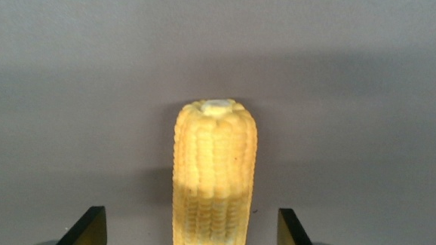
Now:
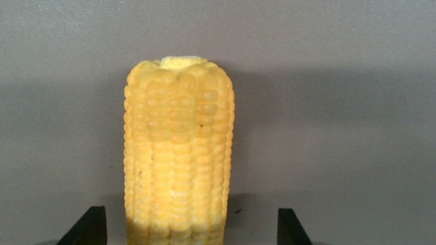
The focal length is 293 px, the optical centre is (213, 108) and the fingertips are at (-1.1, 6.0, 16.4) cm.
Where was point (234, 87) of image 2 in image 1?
[257, 122]
